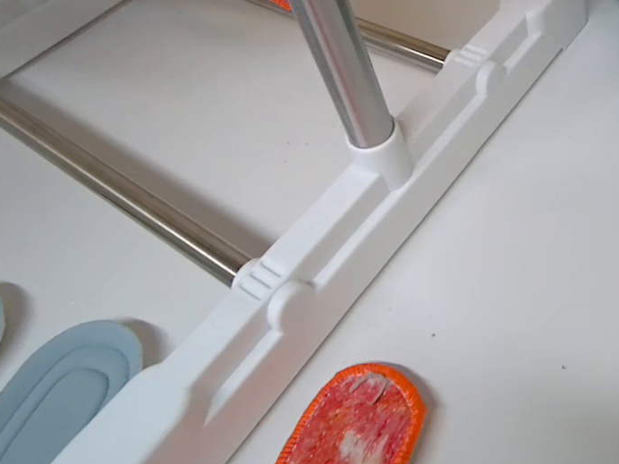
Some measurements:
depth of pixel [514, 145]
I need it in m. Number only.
0.338
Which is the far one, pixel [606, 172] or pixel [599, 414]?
pixel [606, 172]
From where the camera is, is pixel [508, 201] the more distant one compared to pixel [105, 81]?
no
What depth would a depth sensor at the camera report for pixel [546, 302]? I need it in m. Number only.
0.274
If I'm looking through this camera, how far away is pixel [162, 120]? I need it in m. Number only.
0.465
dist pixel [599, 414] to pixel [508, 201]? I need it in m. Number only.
0.119
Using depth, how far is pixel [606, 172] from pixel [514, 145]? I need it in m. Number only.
0.058
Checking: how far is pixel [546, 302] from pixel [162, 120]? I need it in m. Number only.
0.299
